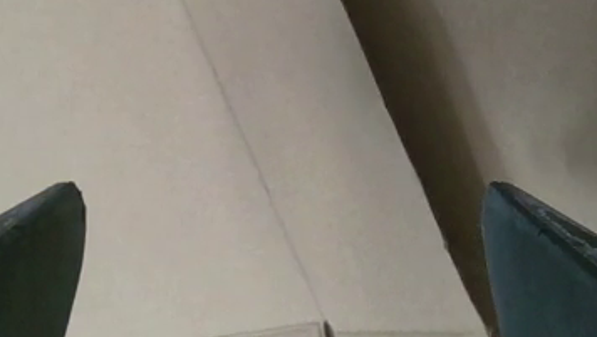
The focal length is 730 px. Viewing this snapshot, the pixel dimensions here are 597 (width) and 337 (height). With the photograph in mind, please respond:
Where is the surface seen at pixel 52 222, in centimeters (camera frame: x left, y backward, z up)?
(4.3, -13.0, -0.9)

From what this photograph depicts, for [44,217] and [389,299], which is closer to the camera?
[44,217]

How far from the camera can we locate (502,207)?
0.14 m

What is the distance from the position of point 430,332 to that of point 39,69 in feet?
0.56

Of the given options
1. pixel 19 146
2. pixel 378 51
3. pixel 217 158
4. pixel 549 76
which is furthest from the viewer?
pixel 19 146

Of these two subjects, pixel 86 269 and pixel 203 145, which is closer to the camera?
pixel 203 145

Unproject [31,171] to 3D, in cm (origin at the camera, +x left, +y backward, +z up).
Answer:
(10.9, -29.7, -0.1)

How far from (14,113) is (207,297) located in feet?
0.37

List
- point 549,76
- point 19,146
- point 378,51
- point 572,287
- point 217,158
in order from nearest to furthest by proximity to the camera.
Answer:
point 572,287 < point 549,76 < point 378,51 < point 217,158 < point 19,146

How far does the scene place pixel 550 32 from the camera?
14.5 centimetres

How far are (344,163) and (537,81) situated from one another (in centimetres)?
5.9

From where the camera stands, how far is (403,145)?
0.18m

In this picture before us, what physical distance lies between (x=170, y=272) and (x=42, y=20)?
101 mm

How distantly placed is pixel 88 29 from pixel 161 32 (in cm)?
3.7

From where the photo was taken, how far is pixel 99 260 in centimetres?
29.3

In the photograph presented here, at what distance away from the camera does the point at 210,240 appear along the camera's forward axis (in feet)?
0.80

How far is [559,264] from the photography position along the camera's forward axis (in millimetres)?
109

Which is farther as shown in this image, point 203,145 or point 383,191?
point 203,145

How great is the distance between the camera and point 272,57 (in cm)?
19.4

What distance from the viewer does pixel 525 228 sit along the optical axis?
12.5 cm

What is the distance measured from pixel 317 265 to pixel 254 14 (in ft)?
0.24

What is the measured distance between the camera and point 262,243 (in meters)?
0.23

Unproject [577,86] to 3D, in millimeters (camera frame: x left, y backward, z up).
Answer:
(-57, -146, 17)
